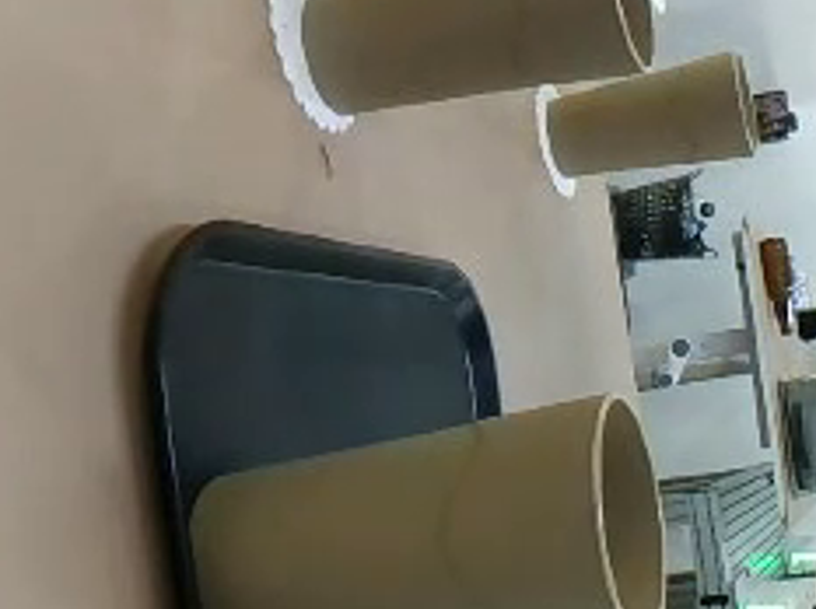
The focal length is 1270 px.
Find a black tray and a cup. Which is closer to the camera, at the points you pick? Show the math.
Black tray: at (292, 344), depth ≈ 53.5 cm
Cup: at (502, 530), depth ≈ 38.4 cm
Comparison: 38.4 < 53.5
Closer: cup
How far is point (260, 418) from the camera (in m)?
0.500
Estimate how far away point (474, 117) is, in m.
0.851
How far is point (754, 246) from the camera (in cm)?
248.2
